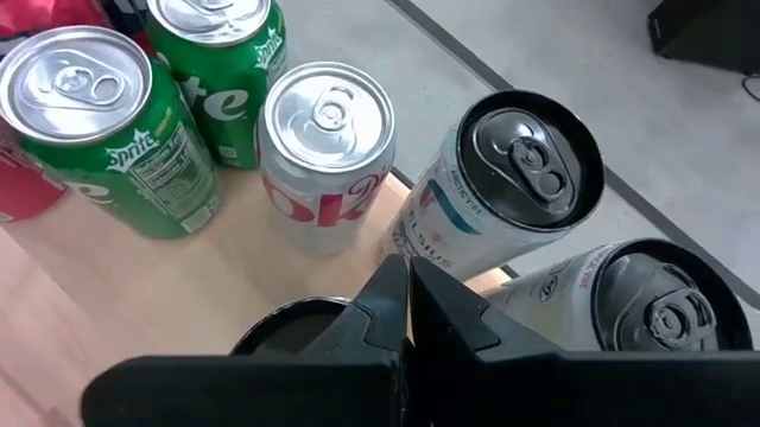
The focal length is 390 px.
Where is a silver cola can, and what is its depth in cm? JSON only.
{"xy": [325, 126], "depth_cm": 16.0}
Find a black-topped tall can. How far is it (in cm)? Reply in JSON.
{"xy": [507, 189], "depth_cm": 12.7}
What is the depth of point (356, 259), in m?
0.266
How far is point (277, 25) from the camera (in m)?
0.184
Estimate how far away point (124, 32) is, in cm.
22.2
